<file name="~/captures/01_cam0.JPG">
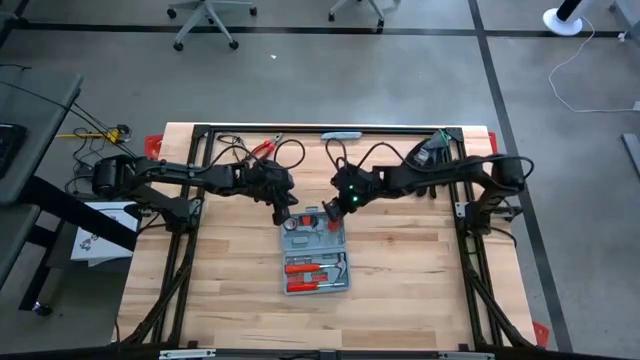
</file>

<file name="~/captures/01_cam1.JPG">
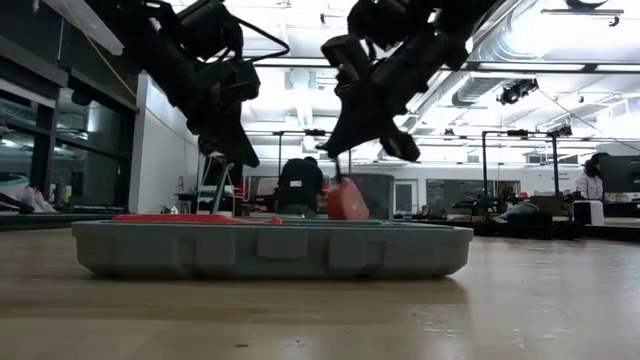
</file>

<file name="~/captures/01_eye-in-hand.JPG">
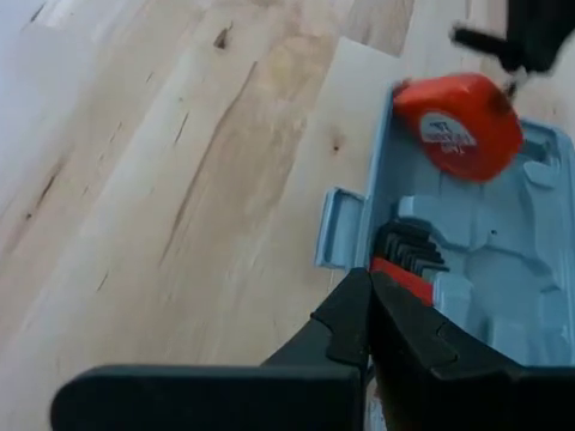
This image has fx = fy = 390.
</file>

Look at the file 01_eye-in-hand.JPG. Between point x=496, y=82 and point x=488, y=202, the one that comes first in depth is point x=488, y=202.
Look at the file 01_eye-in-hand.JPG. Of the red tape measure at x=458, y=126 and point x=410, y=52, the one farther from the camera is point x=410, y=52.
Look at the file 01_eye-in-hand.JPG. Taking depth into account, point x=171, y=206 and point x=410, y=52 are 192mm apart.
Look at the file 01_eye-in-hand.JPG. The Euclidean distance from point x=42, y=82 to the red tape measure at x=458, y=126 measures 227mm.
